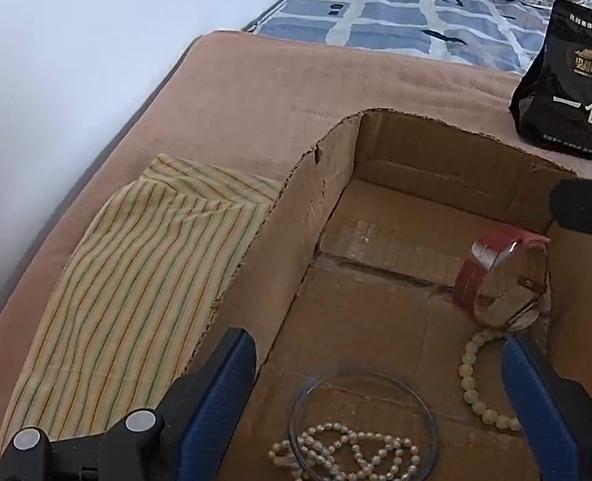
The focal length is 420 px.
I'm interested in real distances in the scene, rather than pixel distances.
Question: distance from pixel <574, 133> to pixel <418, 476>?
Answer: 35.2 cm or so.

Question: Estimate depth: pixel <19, 224>.
Answer: I'd estimate 27.7 cm.

Question: Compare pixel <418, 476> with pixel <56, 147>: which one is closer to the camera?
Answer: Pixel <418, 476>, I think.

Question: How much distance separates the camera from pixel <197, 201>?
Answer: Depth: 30.0 cm.

Question: From the camera's point of view, which is nearer: pixel <574, 133> or pixel <488, 8>?
Answer: I'd say pixel <574, 133>.

Question: Give the depth of pixel <56, 248> relative to the camera.
Answer: Around 27.6 cm.

